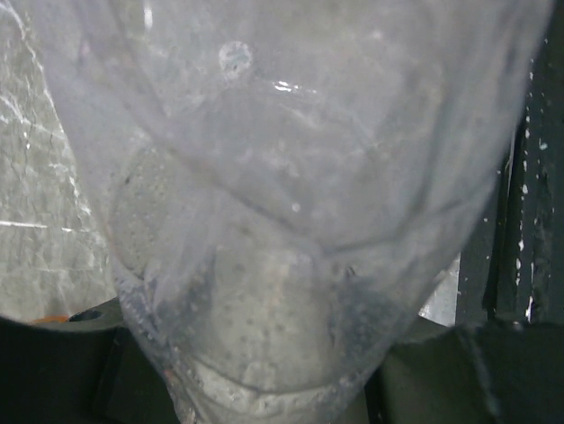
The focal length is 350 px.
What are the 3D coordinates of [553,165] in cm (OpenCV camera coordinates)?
(18.5, -3.2, 23.9)

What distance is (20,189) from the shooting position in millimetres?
304

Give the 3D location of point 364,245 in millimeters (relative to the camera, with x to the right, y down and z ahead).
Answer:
(60, 24, 258)

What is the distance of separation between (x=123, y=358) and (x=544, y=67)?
0.306 m

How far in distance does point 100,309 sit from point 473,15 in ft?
1.021

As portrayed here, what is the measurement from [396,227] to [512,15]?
17.7cm

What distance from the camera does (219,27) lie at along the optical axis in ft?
0.944

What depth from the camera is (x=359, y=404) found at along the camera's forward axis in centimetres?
7.1

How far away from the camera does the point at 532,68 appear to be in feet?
0.806

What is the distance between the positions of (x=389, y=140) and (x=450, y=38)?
0.296 ft

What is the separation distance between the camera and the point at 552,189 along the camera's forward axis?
0.779 feet

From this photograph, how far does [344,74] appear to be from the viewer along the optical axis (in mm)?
271

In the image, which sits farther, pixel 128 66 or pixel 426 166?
pixel 128 66

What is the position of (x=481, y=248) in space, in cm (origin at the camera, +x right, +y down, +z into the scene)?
(14.1, 2.6, 24.7)

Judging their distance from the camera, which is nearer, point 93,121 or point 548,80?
point 548,80

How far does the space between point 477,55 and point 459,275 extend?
0.531 ft

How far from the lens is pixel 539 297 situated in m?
0.235

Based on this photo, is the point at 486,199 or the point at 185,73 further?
the point at 185,73

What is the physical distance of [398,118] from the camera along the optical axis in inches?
10.34

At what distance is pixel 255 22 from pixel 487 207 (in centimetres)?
22.8

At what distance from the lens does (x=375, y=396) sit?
0.206 feet
